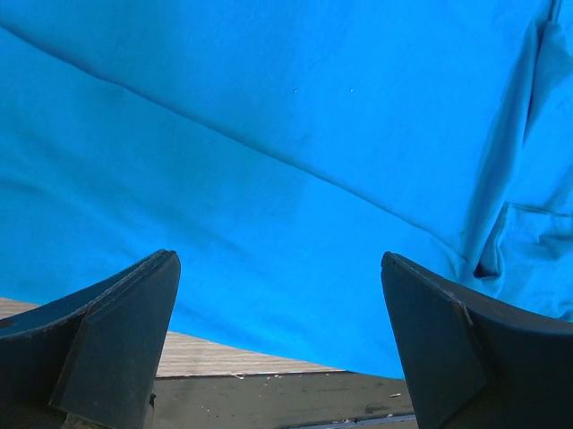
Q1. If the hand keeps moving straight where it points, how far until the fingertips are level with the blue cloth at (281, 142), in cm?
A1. 9.0 cm

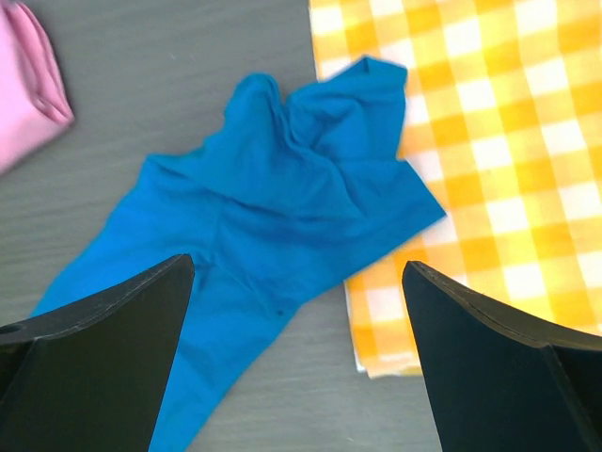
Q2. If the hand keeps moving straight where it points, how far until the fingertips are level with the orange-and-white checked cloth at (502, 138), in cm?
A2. 15.5 cm

